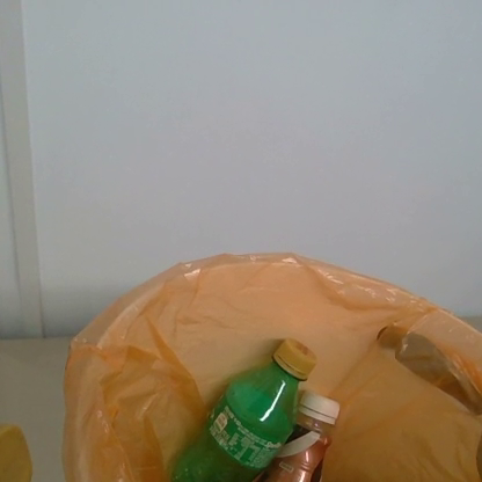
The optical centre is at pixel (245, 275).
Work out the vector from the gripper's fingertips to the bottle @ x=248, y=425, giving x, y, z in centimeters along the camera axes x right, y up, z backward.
(0.1, -7.7, -24.1)
